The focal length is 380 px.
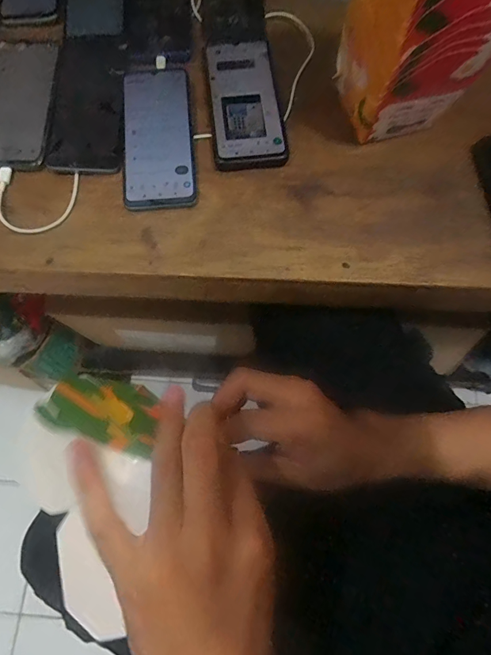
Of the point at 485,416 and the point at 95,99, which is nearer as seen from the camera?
the point at 485,416

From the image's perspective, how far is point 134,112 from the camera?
40.8 centimetres

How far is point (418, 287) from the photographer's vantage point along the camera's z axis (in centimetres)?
37.9

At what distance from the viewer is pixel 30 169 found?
39.7cm

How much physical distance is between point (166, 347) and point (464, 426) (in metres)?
0.659

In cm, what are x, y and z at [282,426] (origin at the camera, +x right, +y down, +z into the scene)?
(2.5, 6.6, 26.0)

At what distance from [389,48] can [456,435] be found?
328 mm

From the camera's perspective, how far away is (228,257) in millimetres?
376

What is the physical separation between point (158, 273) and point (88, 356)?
24.42 inches

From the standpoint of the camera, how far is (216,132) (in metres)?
0.405

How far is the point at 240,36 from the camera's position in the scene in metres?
0.439

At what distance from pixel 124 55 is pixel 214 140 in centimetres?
16.7

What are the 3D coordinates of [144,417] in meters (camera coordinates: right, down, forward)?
(-0.074, 0.065, 0.280)

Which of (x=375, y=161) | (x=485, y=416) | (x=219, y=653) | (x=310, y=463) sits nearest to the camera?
(x=219, y=653)

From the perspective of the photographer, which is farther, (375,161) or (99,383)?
(375,161)

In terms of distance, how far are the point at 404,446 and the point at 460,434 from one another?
56mm

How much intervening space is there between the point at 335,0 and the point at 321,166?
0.917 ft

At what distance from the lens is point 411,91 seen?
1.120 feet

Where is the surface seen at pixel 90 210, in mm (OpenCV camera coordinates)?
(-160, -120, 387)

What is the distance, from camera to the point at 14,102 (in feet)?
1.339

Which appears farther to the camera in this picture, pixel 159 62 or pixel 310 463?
pixel 159 62

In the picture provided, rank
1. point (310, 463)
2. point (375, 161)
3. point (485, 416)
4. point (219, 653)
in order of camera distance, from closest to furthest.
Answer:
point (219, 653)
point (310, 463)
point (485, 416)
point (375, 161)

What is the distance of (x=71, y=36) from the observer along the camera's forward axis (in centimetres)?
43.9
